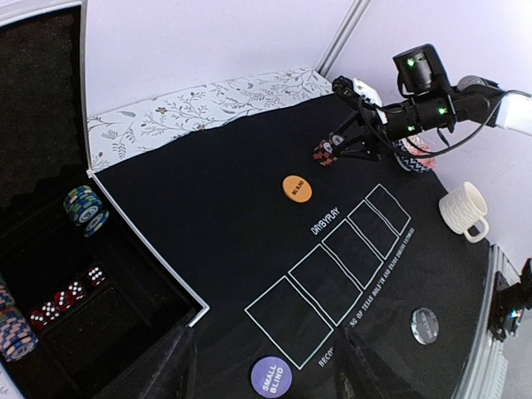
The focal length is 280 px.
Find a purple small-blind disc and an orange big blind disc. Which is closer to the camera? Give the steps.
Purple small-blind disc: pixel (270, 373), depth ≈ 26.3 cm
Orange big blind disc: pixel (296, 187), depth ≈ 43.7 cm
Compare the depths: 26.3 < 43.7
Closer: purple small-blind disc
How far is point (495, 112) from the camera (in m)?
0.295
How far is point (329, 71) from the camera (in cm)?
79.1
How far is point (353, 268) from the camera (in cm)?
38.8
